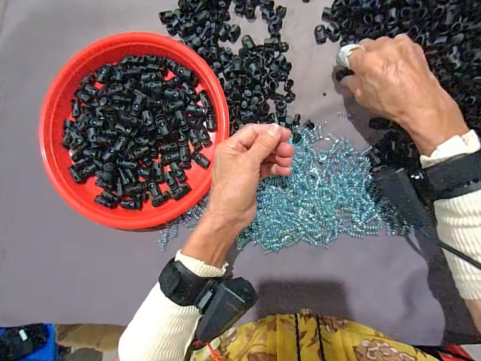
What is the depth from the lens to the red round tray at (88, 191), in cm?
35.1
